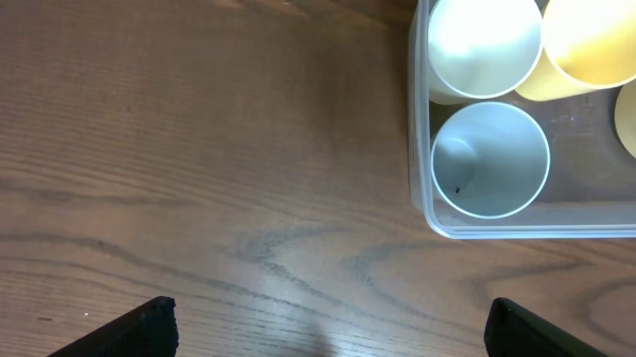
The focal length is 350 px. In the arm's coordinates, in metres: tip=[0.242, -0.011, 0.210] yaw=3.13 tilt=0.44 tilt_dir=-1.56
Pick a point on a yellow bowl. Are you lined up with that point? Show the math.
Yellow bowl: pixel (604, 33)
Spot straight below the gripper: (326, 226)
Offset right in the image ~ 0.192 m
Offset up in the image ~ 0.145 m
Image right, in the arm's axes = (cos(yaw), sin(yaw)) = (cos(3.13), sin(3.13)) = (-1.000, 0.012)
Image up, in the arm's axes = (-sin(yaw), cos(yaw)) = (-0.012, -1.000)
Move = offset right * image right + offset up * image up = 0.192 * (-1.000, 0.012) + 0.145 * (-0.012, -1.000) = (-0.194, -0.143) m
Target = tip + move = (0.242, -0.011) + (-0.194, -0.143) = (0.048, -0.154) m
Length of the move = sqrt((-0.194)**2 + (-0.143)**2) = 0.241 m
Lined up (within 0.02 m)? 0.241 >= 0.02, so no
